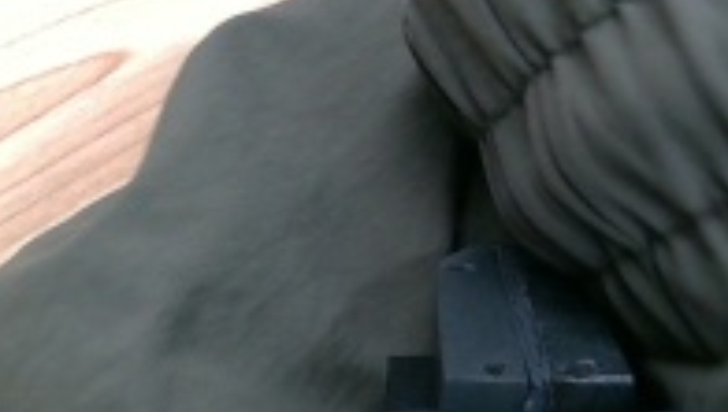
extra camera distance the point at <391, 142> compared to the point at <637, 324> (m) = 0.036
the point at <13, 332> depth value (m) = 0.090
distance camera to the point at <663, 183> (m) = 0.082
depth reading for the point at <555, 280> (m) = 0.093
distance camera to the point at <681, 72> (m) = 0.081
